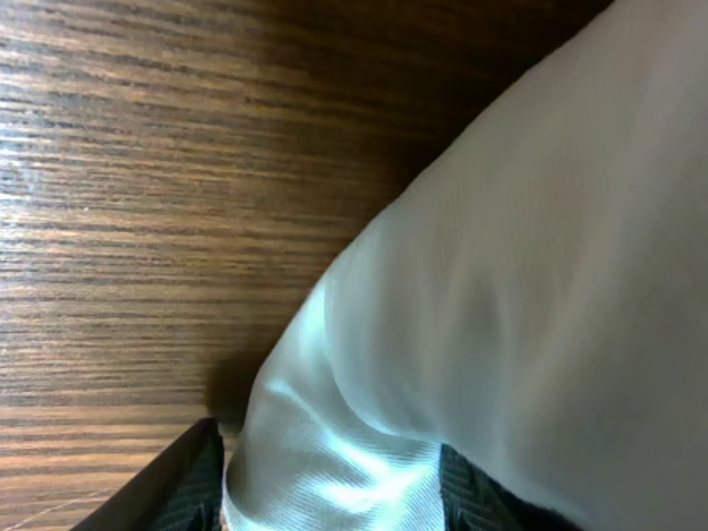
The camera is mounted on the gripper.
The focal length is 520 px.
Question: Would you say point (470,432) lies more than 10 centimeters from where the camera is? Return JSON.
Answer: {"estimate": false}

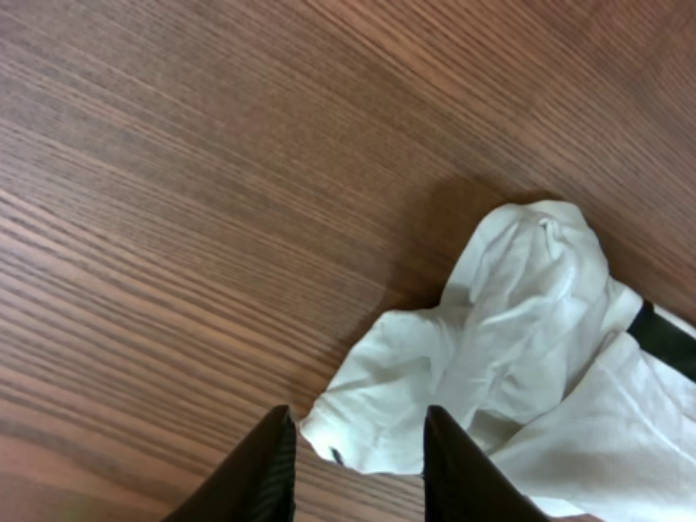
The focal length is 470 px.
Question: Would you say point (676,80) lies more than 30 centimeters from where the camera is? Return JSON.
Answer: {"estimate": false}

